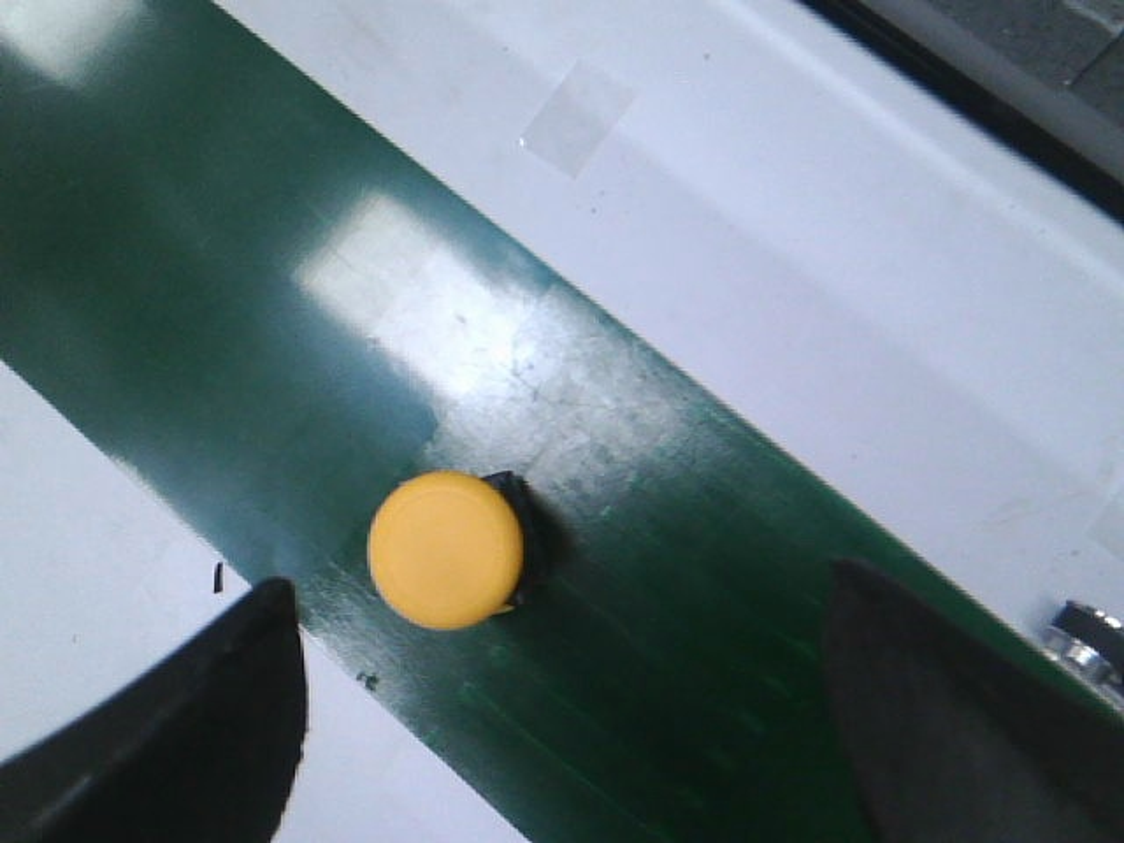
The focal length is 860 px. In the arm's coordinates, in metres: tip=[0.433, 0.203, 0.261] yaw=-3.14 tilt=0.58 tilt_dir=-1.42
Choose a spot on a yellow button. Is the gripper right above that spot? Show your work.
Yellow button: pixel (446, 536)
Spot straight below the gripper: (618, 610)
Error right in the picture ≈ -0.033 m
Error up in the picture ≈ 0.019 m
Picture right, in the arm's axes = (cos(yaw), sin(yaw)) = (cos(-3.14), sin(-3.14)) = (-1.000, -0.002)
Picture up, in the arm's axes = (-sin(yaw), cos(yaw)) = (0.002, -1.000)
Move = error right × picture right + error up × picture up = -0.033 × (-1.000, -0.002) + 0.019 × (0.002, -1.000) = (0.033, -0.019) m
New position = tip + move = (0.433, 0.203) + (0.033, -0.019) = (0.466, 0.184) m
Length of the move = √(0.033² + (-0.019)²) = 0.038 m
Lined up (within 0.02 m)? 0.038 ≥ 0.02, so no
